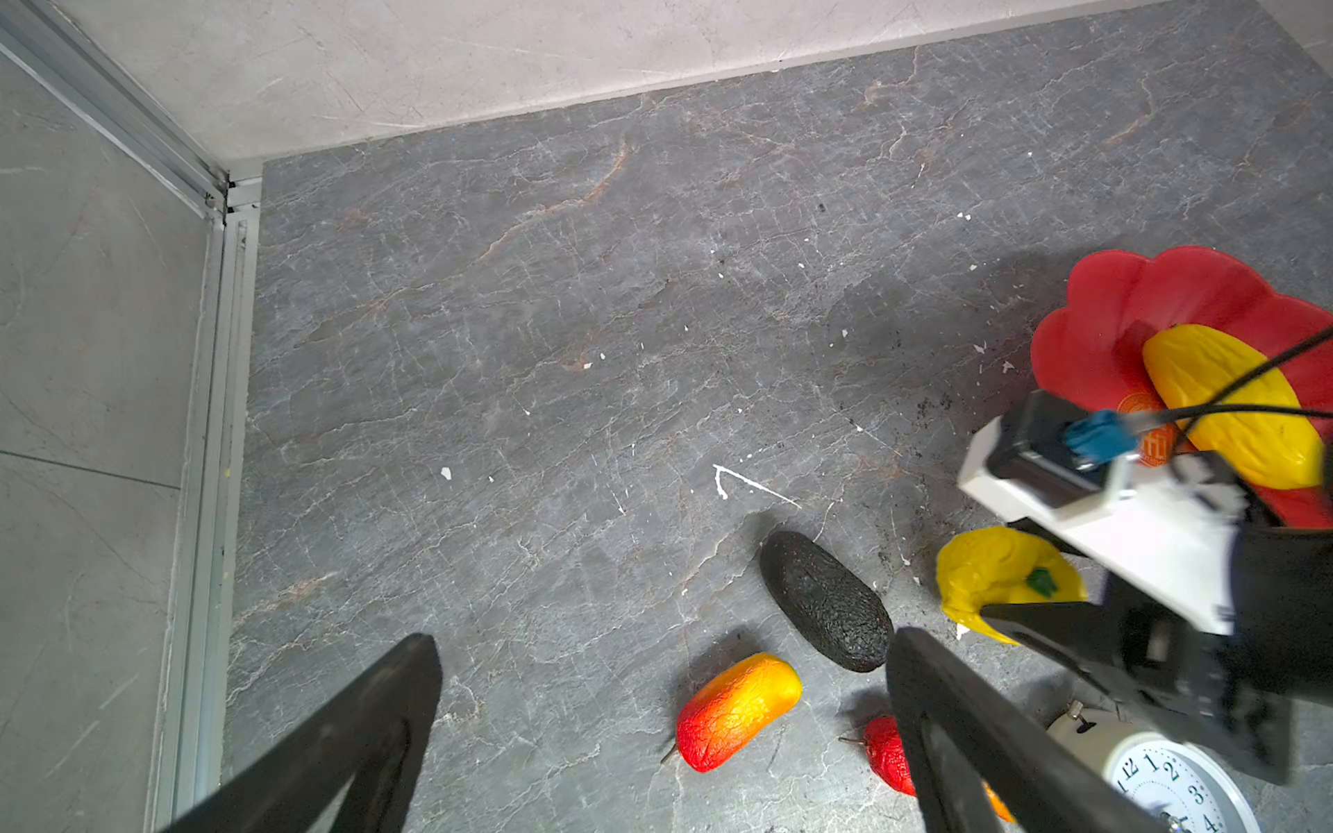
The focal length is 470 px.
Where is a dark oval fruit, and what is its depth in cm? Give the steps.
Position in the image: (830, 605)
Edge pixels: (799, 631), (850, 571)
Size in pixels = √((850 − 799)² + (631 − 571)²) = 79 px
Real size ≈ 4.8 cm
Distance = focal length × real size / size in pixels = 470 × 4.8 / 79 = 28.6 cm
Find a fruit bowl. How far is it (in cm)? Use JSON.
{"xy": [1132, 293], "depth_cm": 38.1}
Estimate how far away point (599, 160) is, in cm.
45.6
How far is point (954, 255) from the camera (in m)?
0.420
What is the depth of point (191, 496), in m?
0.371
